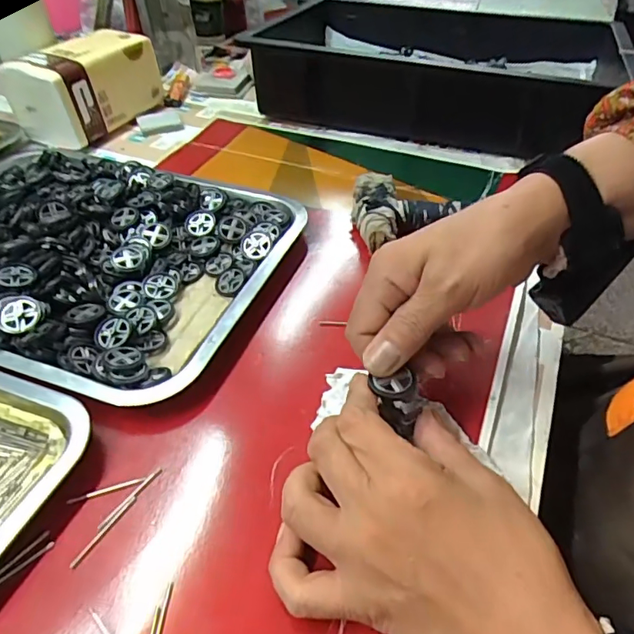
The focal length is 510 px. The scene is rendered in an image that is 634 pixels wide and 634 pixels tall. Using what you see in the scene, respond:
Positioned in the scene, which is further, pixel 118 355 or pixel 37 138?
pixel 37 138

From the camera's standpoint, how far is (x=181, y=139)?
2.049 feet

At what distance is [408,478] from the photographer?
0.753ft

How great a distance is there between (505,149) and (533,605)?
1.585 ft

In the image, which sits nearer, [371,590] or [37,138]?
[371,590]

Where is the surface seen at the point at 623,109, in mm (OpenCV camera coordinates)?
(186, -126, 305)

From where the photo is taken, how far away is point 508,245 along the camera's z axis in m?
0.27

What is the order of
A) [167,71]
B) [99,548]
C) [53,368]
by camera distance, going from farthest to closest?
[167,71] → [53,368] → [99,548]

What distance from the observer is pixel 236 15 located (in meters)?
0.83

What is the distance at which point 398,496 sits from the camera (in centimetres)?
22.8

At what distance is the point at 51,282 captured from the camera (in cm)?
40.1

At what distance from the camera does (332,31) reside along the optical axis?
2.441 ft

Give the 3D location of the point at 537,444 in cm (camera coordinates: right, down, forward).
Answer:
(14.0, 8.1, 32.4)

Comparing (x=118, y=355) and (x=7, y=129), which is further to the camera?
(x=7, y=129)

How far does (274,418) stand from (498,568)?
0.16 metres

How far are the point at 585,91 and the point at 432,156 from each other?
16.4 centimetres

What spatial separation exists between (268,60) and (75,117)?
227 millimetres

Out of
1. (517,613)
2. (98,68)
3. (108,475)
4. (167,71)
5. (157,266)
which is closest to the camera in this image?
(517,613)

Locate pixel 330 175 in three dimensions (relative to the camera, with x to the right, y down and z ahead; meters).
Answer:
(0.015, -0.154, 0.558)

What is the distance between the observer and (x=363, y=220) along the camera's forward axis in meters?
0.46

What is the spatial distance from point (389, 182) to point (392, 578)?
0.35 m

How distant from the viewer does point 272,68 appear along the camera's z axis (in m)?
0.60

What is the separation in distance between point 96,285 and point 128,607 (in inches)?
9.07
